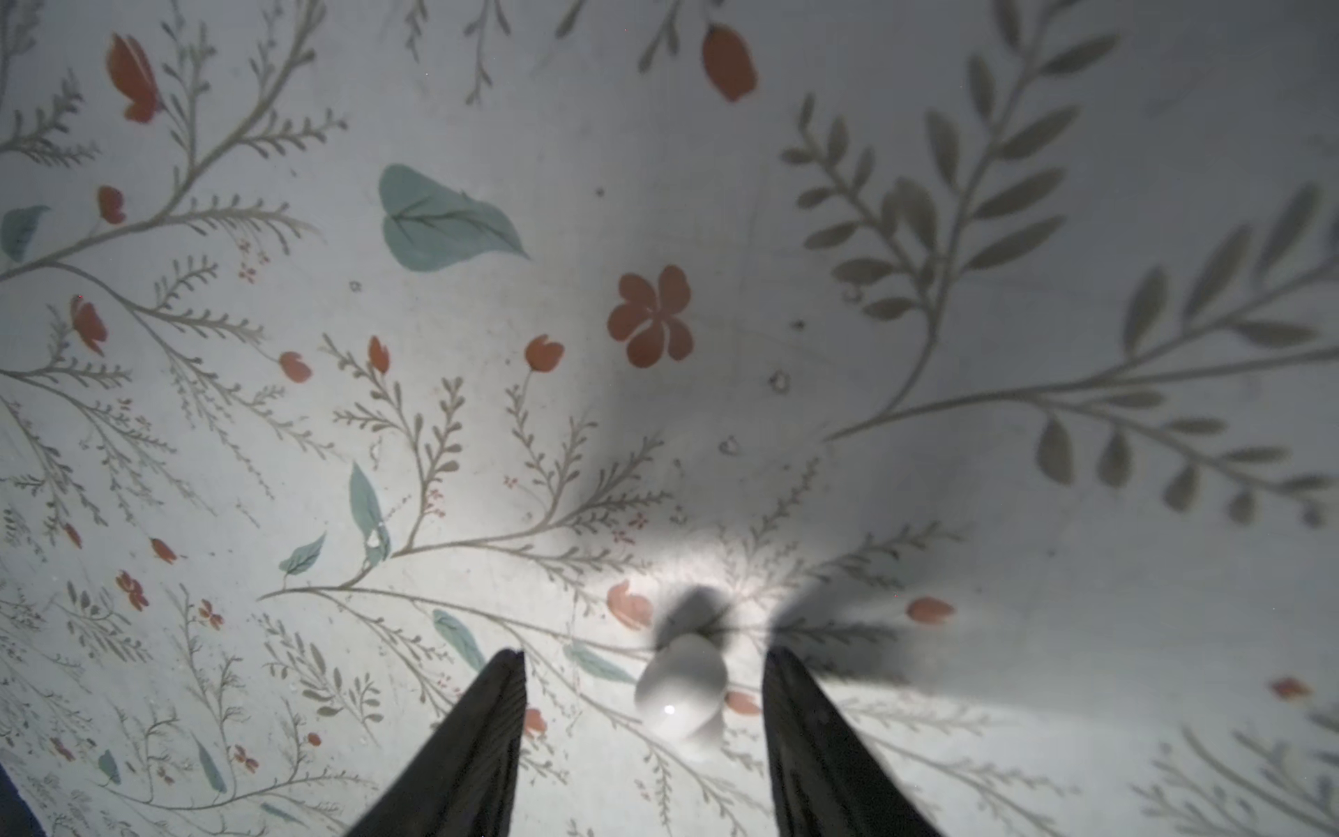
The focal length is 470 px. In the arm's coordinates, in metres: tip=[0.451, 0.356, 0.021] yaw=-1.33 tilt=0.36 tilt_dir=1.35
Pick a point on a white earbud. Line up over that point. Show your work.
White earbud: pixel (681, 685)
Going straight down, the gripper lands at: (651, 679)
Offset right in the image ≈ 0.007 m
Offset up in the image ≈ 0.002 m
Image right, in the arm's axes = (cos(yaw), sin(yaw)) = (cos(-1.33), sin(-1.33)) = (0.238, -0.971)
Image up, in the arm's axes = (-sin(yaw), cos(yaw)) = (0.971, 0.238)
Move = offset right × image right + offset up × image up = 0.007 × (0.238, -0.971) + 0.002 × (0.971, 0.238) = (0.004, -0.006) m
New position = tip + move = (0.451, 0.356) + (0.004, -0.006) = (0.455, 0.350) m
Length of the move = √(0.004² + (-0.006)²) = 0.007 m
Lined up to begin with (within 0.02 m)? 0.007 < 0.02, so yes
